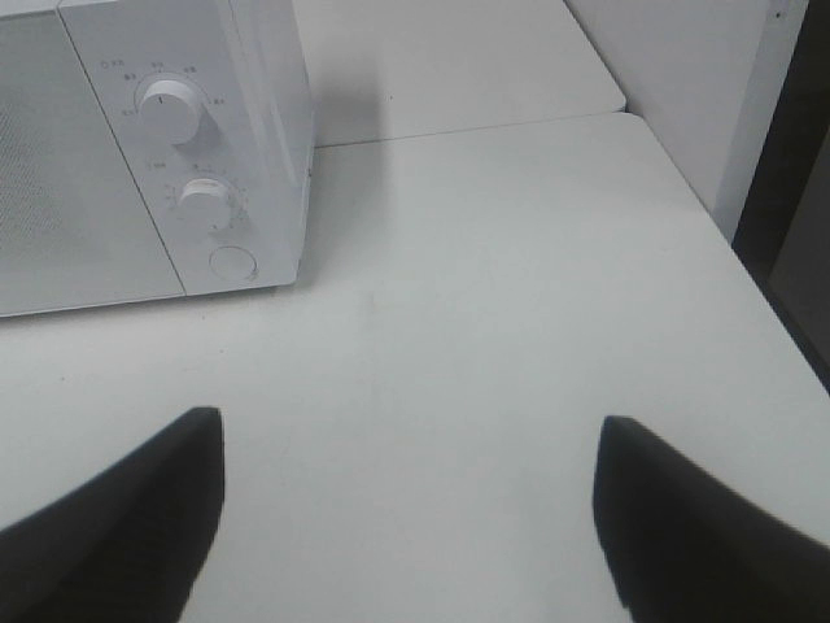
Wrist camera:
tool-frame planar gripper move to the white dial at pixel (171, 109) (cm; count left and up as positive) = (+15, +3)
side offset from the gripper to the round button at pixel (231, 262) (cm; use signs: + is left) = +14
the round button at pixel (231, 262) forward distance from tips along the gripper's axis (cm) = 39
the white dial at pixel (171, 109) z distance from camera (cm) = 41
